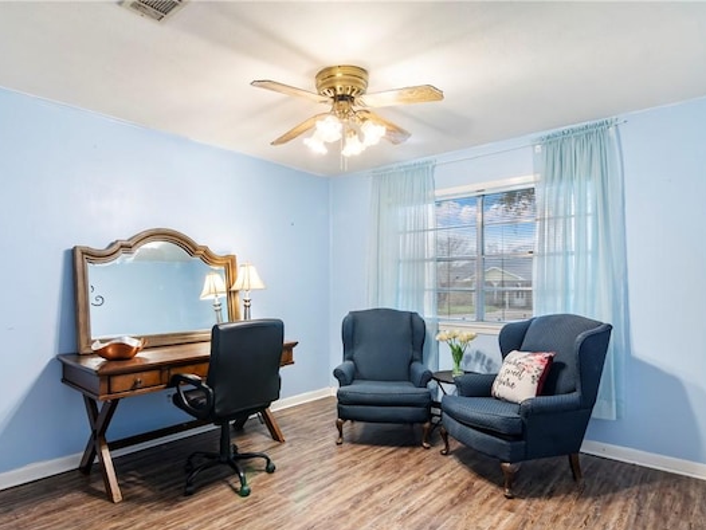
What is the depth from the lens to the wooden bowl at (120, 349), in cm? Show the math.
Opposite edges: (92, 352), (143, 346)
Physical span across the view ≈ 32.5 cm
Span in pixels = √((143 - 92)² + (352 - 346)²) = 51 px
Focal length ≈ 440 px
Depth = focal length × physical span / span in pixels = 440 × 32.5 / 51 = 280.4 cm
